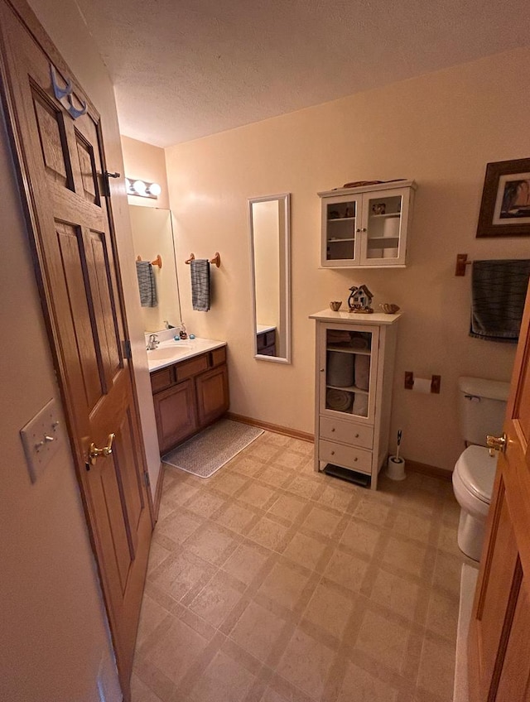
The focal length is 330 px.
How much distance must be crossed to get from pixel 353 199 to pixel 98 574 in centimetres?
220

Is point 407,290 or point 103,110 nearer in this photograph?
point 103,110

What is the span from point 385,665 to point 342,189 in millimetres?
2361

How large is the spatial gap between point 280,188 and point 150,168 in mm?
1186

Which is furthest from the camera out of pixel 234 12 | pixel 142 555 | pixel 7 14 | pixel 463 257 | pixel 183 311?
pixel 183 311

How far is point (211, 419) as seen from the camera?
10.1 feet

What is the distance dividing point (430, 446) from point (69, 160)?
2.53 metres

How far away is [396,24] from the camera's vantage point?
1451mm

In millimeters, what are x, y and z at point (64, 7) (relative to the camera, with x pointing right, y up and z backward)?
(-726, 1244, -1197)

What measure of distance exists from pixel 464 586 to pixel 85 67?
9.45 feet

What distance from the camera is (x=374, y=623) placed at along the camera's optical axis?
1.43 metres

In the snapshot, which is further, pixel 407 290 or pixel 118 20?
pixel 407 290

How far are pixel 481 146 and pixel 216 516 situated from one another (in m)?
2.61

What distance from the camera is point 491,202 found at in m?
1.83

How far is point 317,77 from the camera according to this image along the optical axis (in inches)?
73.4

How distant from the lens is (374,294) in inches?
89.6

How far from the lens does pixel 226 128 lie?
8.30 ft

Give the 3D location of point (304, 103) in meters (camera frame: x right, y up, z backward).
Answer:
(0.26, 1.62, -2.17)

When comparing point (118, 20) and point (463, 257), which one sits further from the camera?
point (463, 257)

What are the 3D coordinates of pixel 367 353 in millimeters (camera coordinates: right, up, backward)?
(651, -13, -2109)

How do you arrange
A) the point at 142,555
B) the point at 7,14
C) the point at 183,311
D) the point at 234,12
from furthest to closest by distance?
1. the point at 183,311
2. the point at 142,555
3. the point at 234,12
4. the point at 7,14

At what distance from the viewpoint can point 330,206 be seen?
7.09 ft

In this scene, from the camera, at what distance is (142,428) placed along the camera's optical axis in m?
1.99
